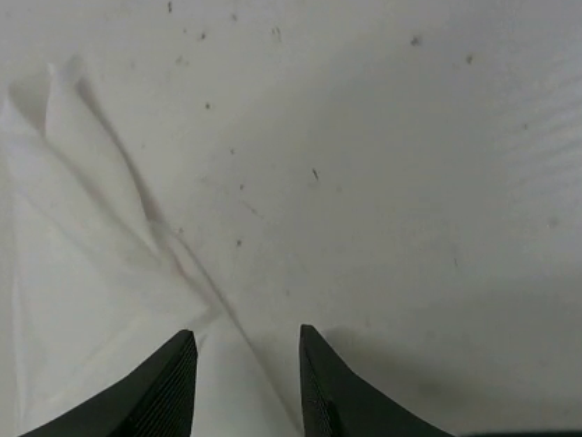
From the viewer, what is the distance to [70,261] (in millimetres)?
233

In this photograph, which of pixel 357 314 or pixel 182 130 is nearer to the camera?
pixel 357 314

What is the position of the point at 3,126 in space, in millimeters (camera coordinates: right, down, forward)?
(-140, -45, 265)

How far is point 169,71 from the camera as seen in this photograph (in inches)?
7.71

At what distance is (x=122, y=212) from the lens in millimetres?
211

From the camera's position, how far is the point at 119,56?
8.36 inches

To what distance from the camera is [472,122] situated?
13.5 centimetres

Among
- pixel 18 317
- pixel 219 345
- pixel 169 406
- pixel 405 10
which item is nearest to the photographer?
pixel 169 406

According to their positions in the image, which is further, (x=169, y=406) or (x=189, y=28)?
(x=189, y=28)

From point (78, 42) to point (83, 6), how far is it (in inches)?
0.56

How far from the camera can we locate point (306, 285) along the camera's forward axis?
16.2 centimetres

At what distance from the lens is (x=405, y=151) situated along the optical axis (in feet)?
0.476

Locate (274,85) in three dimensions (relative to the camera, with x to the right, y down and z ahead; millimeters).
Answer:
(-5, -40, 170)

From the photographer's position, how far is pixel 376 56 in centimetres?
15.0

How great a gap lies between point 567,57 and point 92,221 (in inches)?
6.94

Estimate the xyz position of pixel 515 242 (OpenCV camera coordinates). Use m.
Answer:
(0.052, 0.006, 0.129)

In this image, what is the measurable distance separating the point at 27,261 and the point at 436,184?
200 mm

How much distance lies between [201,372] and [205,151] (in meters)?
0.076

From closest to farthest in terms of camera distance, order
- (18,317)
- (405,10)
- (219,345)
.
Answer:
(405,10)
(219,345)
(18,317)

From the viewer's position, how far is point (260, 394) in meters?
0.172

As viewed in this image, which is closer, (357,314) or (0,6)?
(357,314)

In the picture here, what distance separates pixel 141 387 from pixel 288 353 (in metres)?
0.073

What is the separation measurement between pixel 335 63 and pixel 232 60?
0.127ft
